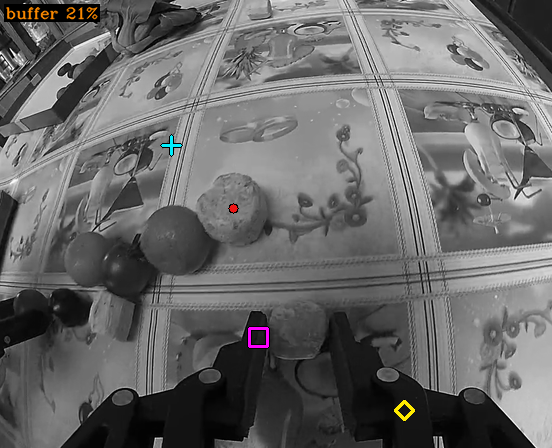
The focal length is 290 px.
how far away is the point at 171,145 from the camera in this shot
20.6 cm.
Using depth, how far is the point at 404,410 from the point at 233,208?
10.9 cm.
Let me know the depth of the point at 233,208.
13.7 cm.
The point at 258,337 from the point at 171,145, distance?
16.4 cm.
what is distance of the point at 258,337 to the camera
9.8 cm.
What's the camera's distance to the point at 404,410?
5.7 cm.
